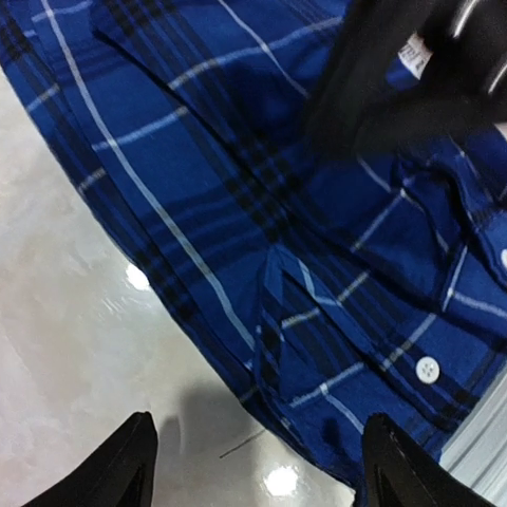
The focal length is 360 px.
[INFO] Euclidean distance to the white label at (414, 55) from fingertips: 10.6 inches
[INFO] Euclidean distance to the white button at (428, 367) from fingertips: 3.9 inches
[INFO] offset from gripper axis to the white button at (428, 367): 3.2 inches right, then 1.1 inches down
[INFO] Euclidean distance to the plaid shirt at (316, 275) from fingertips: 3.4 inches
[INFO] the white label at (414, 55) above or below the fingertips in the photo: above
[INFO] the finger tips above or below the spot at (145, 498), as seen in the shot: above
